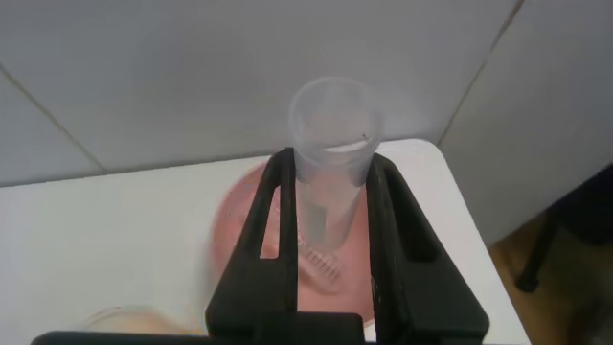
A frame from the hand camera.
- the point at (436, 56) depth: 275mm
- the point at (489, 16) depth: 249mm
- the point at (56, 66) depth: 235mm
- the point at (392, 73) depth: 286mm
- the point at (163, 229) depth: 311mm
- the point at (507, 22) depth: 256mm
